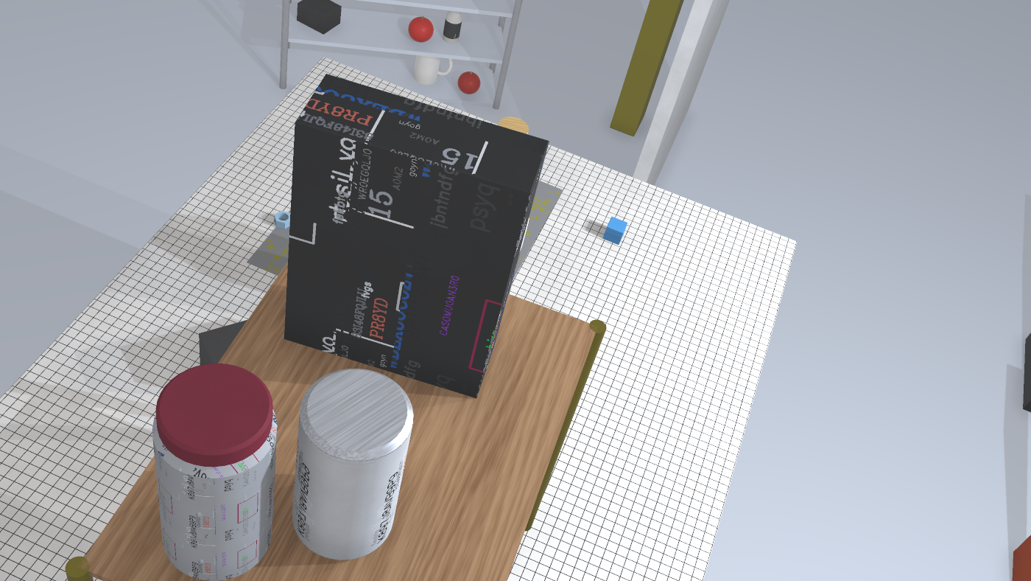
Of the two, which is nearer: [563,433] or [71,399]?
[563,433]

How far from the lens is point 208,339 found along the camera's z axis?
3.678 ft

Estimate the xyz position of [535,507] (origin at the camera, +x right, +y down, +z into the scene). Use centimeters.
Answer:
(1.9, 21.3, 106.8)

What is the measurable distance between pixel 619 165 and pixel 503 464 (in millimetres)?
2286

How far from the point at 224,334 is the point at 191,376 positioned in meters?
0.54

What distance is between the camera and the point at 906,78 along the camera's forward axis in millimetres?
3578

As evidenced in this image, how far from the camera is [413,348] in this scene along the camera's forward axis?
0.79 metres

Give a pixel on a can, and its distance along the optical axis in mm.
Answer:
(350,462), 616 mm

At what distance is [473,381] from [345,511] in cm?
17.2

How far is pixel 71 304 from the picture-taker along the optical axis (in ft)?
7.63

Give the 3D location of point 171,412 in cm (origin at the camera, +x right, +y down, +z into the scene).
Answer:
(-18.5, 6.6, 58.6)

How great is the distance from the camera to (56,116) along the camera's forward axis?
2.71 m

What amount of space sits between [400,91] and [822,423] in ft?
4.63

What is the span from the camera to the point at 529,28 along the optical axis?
3365 millimetres

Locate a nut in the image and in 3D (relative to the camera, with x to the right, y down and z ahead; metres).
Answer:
(282, 223), at (-0.281, -0.081, 1.314)

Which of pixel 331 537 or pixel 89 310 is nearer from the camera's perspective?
pixel 331 537

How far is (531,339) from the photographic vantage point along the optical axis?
859 mm

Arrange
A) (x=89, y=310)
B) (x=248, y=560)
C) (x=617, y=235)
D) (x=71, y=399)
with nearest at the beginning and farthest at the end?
1. (x=248, y=560)
2. (x=71, y=399)
3. (x=89, y=310)
4. (x=617, y=235)

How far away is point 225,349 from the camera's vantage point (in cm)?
111.6
